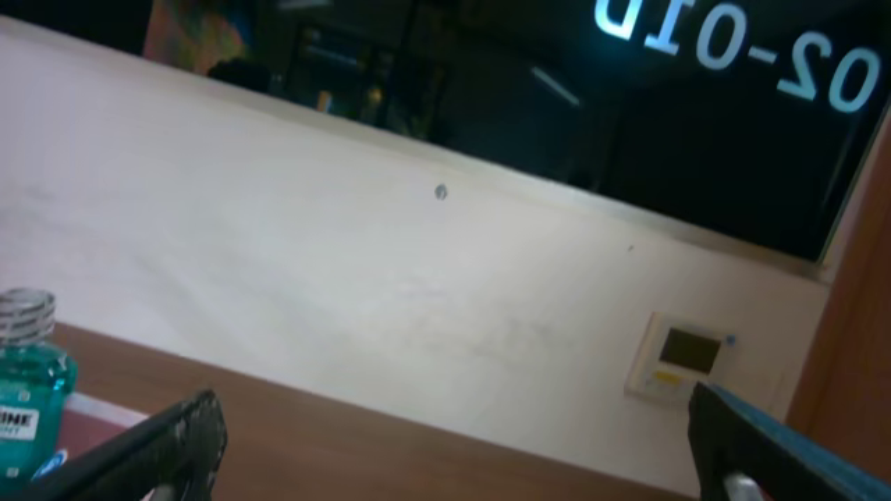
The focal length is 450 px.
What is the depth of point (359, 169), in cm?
61.6
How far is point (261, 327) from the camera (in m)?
0.642
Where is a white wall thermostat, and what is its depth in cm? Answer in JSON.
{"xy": [685, 354], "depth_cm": 64.0}
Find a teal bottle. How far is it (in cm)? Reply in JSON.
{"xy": [38, 369], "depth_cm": 32.7}
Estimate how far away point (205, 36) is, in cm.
62.3
